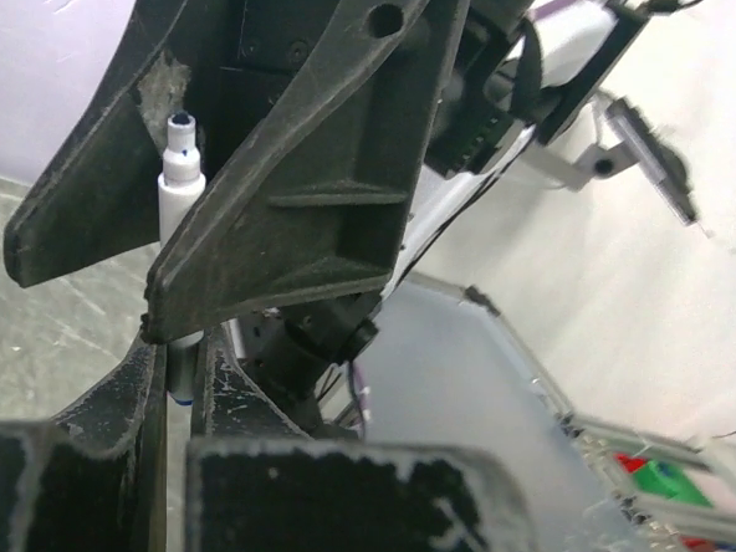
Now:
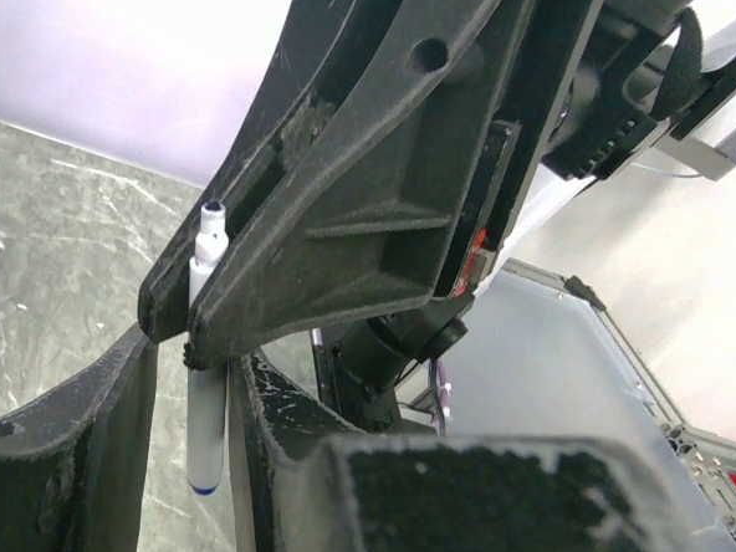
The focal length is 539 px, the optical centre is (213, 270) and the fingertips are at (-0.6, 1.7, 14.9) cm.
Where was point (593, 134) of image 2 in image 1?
[463, 131]
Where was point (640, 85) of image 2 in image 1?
[496, 90]
